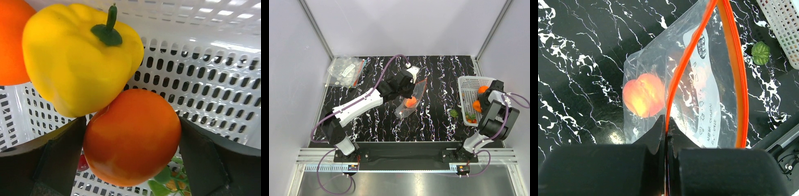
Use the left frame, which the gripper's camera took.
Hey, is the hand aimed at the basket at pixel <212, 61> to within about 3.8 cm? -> no
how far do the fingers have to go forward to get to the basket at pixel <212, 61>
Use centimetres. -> Approximately 3.4 cm.
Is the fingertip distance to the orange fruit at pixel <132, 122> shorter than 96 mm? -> yes
